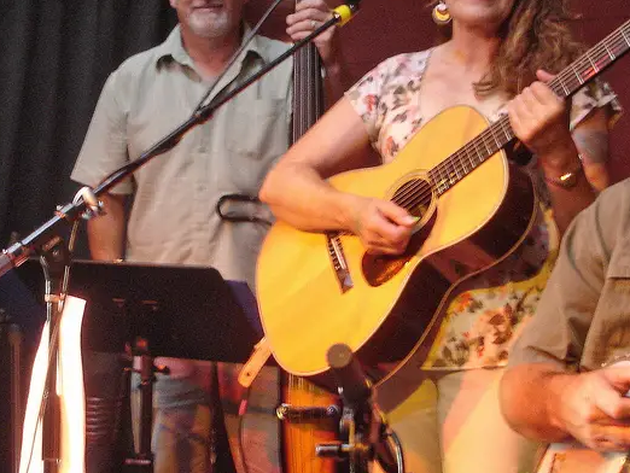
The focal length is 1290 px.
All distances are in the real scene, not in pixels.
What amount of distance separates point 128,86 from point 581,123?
1.66 meters

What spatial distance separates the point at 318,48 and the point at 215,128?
1.78 ft

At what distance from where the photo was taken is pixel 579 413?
1.95 m

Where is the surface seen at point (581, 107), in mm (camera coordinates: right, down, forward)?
(593, -286, 2875)

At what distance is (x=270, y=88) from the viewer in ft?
13.0

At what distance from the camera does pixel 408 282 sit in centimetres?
286

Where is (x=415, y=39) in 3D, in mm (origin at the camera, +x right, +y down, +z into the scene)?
(359, -704, 4598)

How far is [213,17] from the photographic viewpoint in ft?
12.8

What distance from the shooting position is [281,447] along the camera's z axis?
352 centimetres

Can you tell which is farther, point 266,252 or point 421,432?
point 266,252

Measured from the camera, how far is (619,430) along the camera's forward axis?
188 cm

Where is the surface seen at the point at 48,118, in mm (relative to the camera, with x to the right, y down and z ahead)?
(-996, -440, 4799)

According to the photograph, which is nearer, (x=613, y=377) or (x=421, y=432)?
(x=613, y=377)

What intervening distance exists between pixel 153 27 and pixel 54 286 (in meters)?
2.27

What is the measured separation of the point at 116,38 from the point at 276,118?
121 centimetres

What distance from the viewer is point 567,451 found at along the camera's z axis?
2074mm

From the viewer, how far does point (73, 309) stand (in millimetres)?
2910

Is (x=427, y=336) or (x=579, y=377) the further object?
(x=427, y=336)

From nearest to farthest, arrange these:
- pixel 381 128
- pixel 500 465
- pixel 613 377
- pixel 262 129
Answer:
pixel 613 377 < pixel 500 465 < pixel 381 128 < pixel 262 129

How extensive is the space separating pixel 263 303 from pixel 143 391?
38 cm

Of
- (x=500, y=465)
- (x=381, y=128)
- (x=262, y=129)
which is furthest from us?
(x=262, y=129)

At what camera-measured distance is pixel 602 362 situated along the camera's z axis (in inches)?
84.6

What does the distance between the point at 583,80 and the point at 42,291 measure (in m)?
1.45
